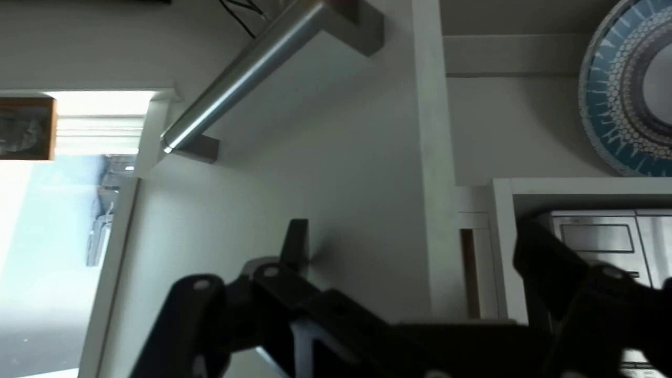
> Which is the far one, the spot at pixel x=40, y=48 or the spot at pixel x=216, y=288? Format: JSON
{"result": "spot at pixel x=40, y=48"}
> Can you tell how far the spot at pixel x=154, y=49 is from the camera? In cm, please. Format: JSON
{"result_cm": 94.9}
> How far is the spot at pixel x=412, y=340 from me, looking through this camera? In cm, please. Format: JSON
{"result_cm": 7.8}
